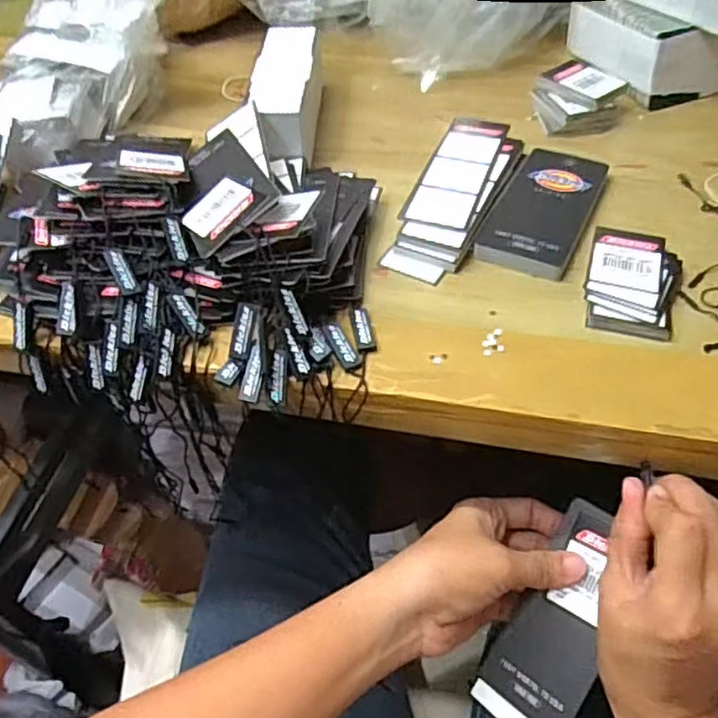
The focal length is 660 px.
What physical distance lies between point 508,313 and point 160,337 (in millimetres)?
177

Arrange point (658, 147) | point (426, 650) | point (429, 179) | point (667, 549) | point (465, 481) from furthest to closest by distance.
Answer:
1. point (465, 481)
2. point (658, 147)
3. point (429, 179)
4. point (426, 650)
5. point (667, 549)

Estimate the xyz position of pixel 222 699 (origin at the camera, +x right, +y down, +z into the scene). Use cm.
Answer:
(-5.8, 14.5, 28.3)

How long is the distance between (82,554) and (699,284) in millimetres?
1082

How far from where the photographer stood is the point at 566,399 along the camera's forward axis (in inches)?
12.16

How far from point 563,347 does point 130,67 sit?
1.138 ft

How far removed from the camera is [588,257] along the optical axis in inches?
14.25

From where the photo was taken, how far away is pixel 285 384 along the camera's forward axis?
320 mm

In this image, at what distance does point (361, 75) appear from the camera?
52.1 centimetres

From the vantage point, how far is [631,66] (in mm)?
477

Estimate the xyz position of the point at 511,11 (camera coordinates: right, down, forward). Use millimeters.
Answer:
(113, -259, 495)

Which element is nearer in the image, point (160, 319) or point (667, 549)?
point (667, 549)

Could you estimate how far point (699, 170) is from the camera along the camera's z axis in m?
0.419

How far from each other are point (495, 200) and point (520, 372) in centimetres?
12.3

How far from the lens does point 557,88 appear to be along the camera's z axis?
46.0 cm

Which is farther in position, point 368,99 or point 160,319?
point 368,99

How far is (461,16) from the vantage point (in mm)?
487

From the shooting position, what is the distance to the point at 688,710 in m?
0.284

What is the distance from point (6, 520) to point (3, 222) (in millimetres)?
614

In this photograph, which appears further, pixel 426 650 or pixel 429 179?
pixel 429 179

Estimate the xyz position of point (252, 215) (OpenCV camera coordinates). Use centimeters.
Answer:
(-5.3, -7.1, 32.7)

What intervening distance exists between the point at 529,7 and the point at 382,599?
44.2cm

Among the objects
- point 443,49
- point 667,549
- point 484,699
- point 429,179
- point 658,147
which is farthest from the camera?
point 443,49
